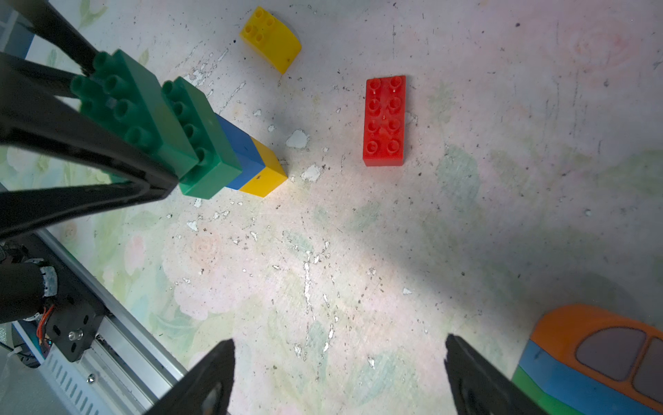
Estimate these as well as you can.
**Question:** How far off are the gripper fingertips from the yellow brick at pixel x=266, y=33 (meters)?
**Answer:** 0.253 meters

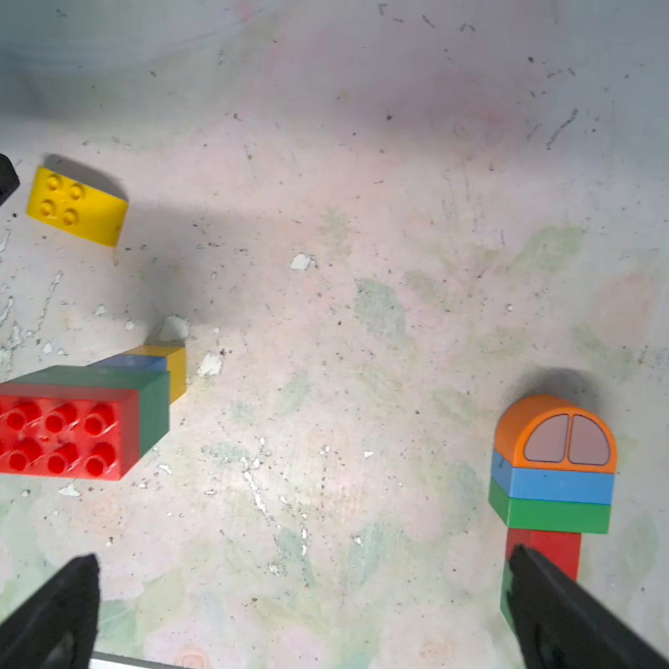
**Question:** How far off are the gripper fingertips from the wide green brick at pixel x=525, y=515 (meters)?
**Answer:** 0.238 meters

